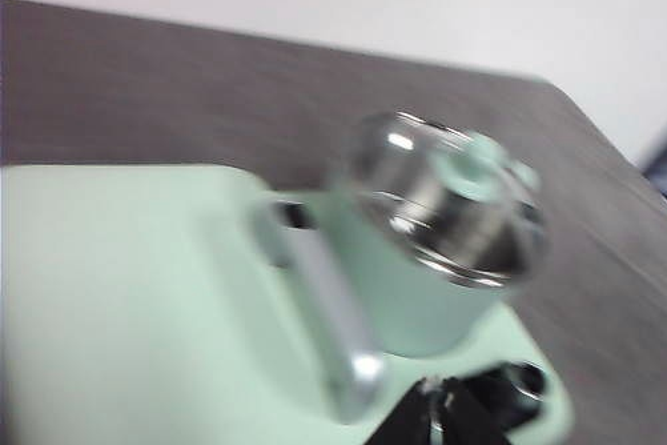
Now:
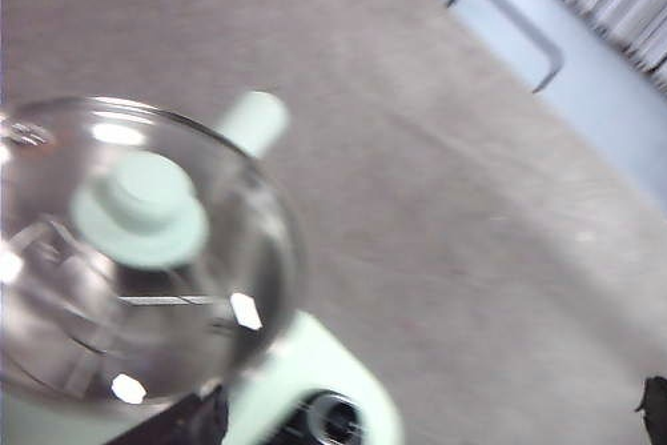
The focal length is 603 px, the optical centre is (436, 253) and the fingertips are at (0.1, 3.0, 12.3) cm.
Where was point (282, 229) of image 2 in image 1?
[537, 231]
